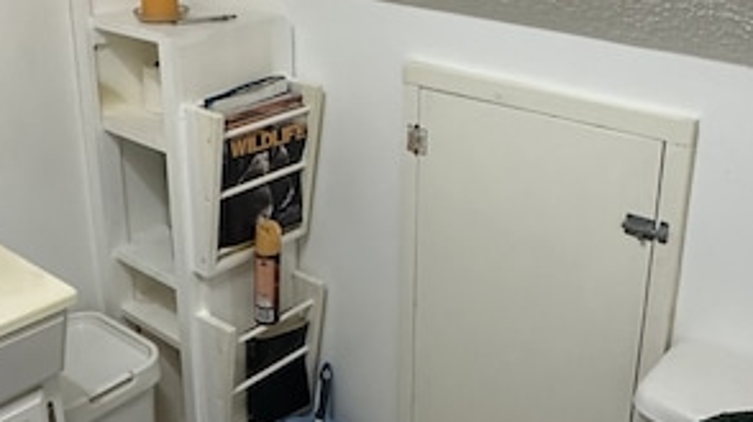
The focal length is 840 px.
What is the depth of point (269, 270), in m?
1.868
